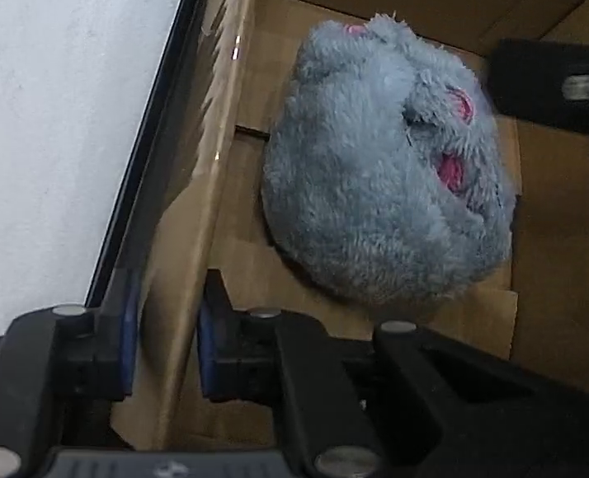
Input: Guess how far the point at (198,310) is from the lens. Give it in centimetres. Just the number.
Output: 11.8
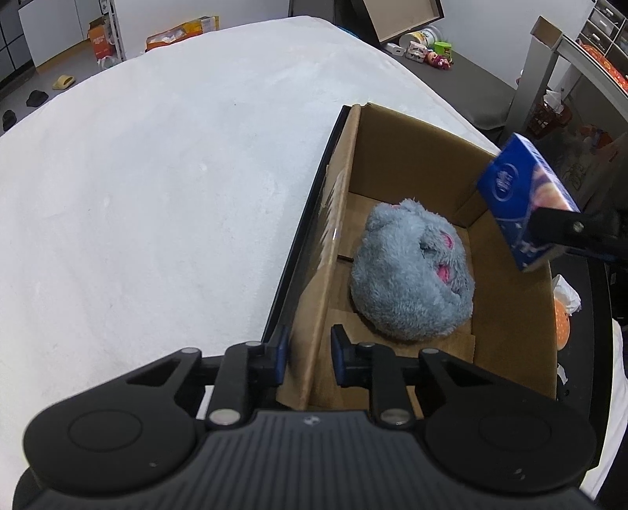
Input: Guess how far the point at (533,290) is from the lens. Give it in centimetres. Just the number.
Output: 15.5
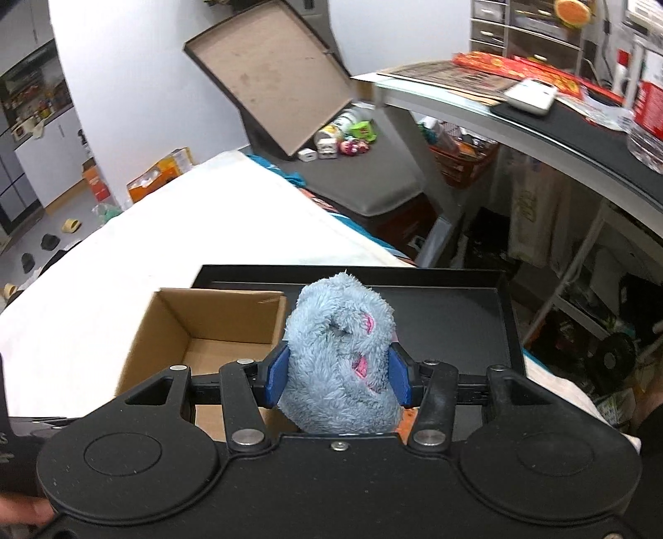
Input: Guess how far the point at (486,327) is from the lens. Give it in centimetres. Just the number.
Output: 33.2
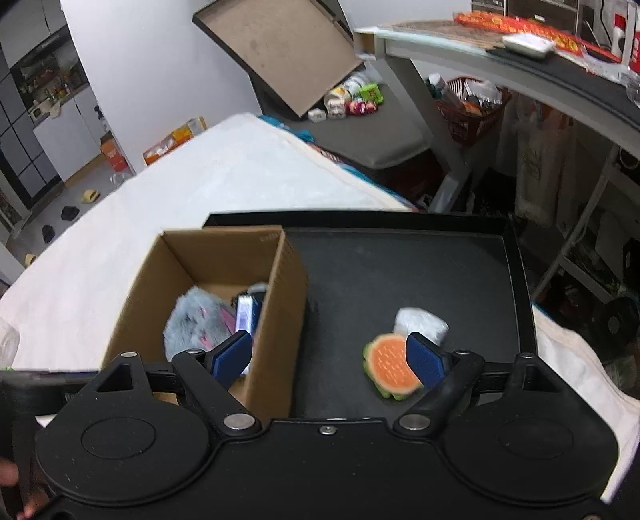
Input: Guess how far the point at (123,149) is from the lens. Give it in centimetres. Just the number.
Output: 118.9
